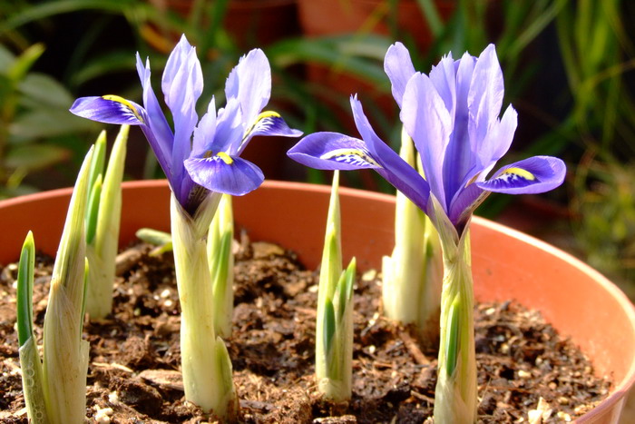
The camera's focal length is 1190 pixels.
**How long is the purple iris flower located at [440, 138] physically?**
2.7 inches.

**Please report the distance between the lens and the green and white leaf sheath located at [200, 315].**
12.4 inches.

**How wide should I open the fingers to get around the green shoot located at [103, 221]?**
Around 0.4 inches across.

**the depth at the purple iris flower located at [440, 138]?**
I'd say 11.6 inches.

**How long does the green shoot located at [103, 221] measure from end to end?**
It's about 2.4 inches long.

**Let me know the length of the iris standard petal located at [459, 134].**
Approximately 1.6 inches.

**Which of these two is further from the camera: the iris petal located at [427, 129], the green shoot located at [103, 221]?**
Probably the green shoot.

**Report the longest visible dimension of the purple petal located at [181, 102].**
It measures roughly 1.6 inches.

